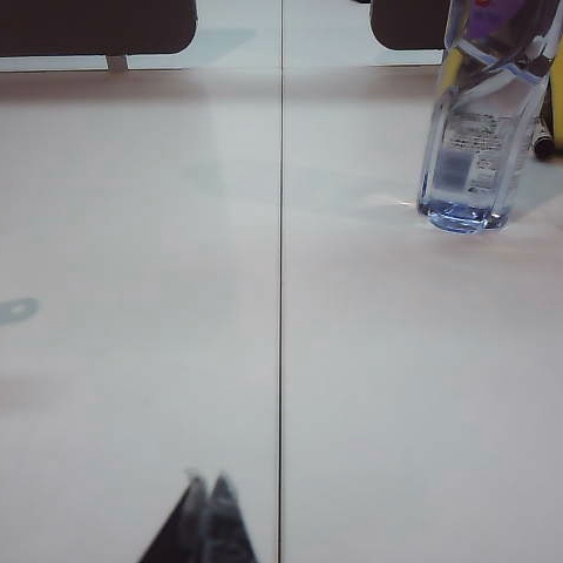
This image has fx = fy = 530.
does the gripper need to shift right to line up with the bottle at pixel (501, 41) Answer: yes
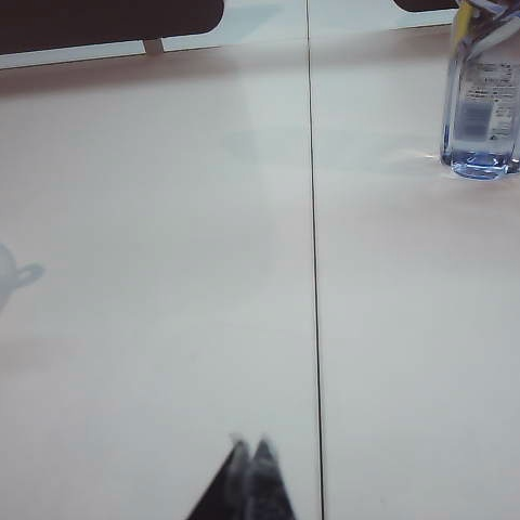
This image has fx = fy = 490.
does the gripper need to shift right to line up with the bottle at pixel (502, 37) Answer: yes
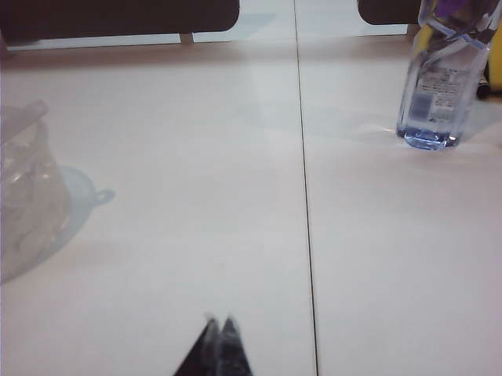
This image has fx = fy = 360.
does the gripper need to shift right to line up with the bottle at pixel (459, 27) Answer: yes
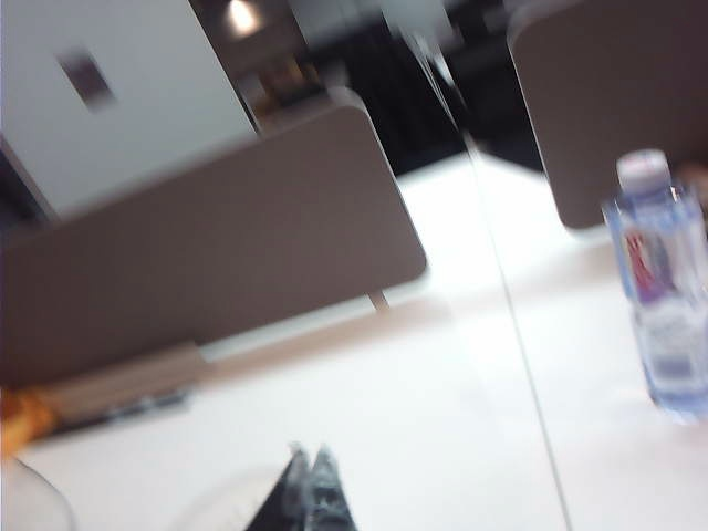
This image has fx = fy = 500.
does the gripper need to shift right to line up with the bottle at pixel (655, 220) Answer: yes
